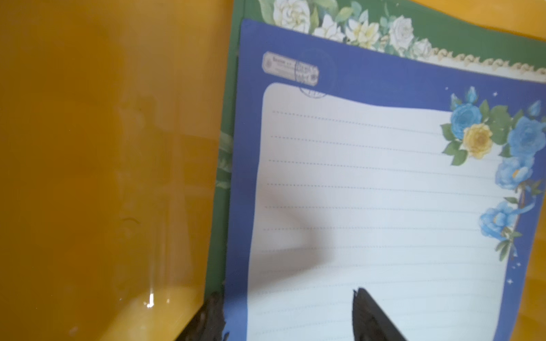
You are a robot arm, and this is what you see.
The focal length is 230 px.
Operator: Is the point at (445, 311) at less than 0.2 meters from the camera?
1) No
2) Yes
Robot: 2) Yes
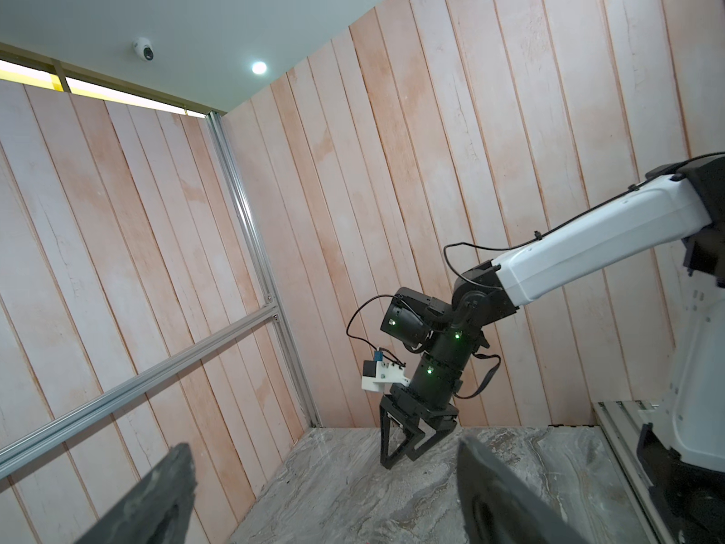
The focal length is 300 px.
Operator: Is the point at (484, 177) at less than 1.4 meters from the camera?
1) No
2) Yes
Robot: 2) Yes
